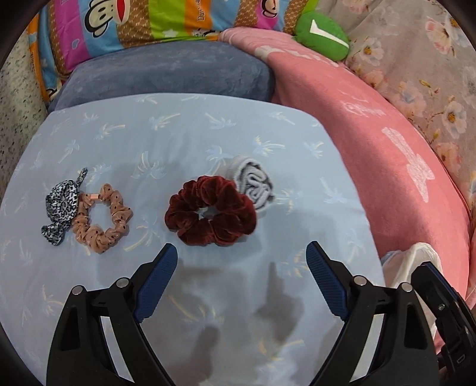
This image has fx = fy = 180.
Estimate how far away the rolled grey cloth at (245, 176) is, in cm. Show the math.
Actual span ~ 5.5 cm
Endpoints: (229, 161), (272, 200)
Span in pixels = sqrt((272 - 229)**2 + (200 - 161)**2) = 58 px
Depth = focal length * actual span / span in pixels = 180 * 5.5 / 58 = 17.1 cm
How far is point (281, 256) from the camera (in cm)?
18.1
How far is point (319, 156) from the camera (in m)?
0.281
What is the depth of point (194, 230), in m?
0.160
